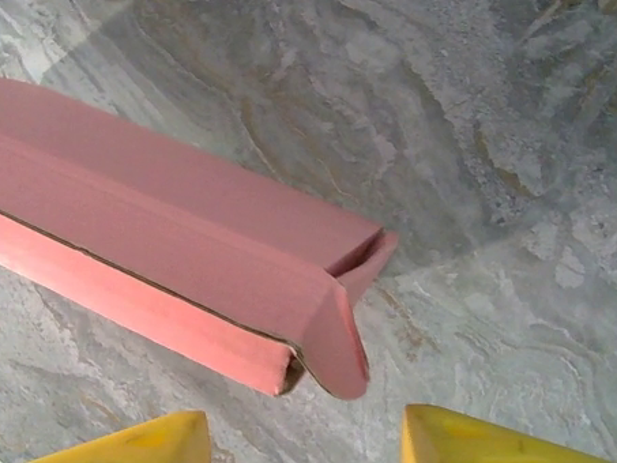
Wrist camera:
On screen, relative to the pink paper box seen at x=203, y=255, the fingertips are lower.
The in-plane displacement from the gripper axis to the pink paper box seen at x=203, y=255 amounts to 0.8 inches left and 0.9 inches up.
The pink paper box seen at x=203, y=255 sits 1.5 inches from the gripper's fingertips.
